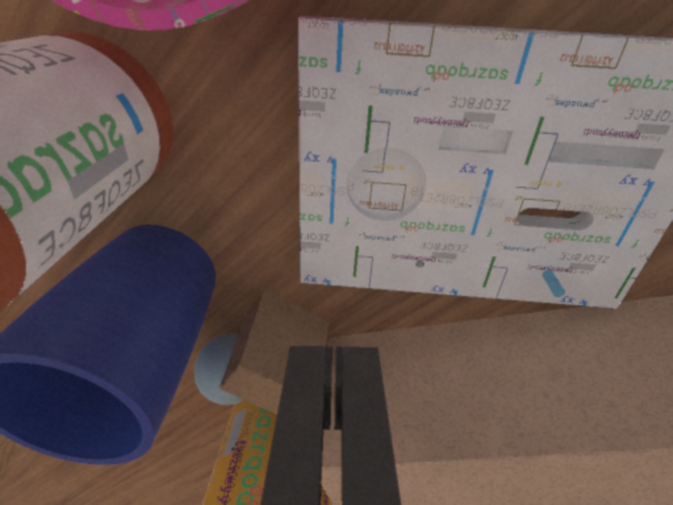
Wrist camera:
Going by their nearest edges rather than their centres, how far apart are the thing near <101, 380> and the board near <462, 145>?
5.0 centimetres
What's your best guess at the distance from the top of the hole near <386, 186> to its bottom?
0.6 centimetres
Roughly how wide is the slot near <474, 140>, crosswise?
1.0 centimetres
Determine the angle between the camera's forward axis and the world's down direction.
35°
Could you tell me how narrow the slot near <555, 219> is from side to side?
1.0 centimetres
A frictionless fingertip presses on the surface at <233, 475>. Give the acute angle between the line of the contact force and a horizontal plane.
0°
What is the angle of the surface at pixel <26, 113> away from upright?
0°
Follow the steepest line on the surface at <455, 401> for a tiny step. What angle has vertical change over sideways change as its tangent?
90°
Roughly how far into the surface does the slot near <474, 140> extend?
0.4 centimetres
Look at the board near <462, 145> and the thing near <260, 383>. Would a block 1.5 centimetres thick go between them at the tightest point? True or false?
true
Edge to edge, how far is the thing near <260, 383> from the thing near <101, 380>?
1.9 centimetres
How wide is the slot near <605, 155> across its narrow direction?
0.9 centimetres
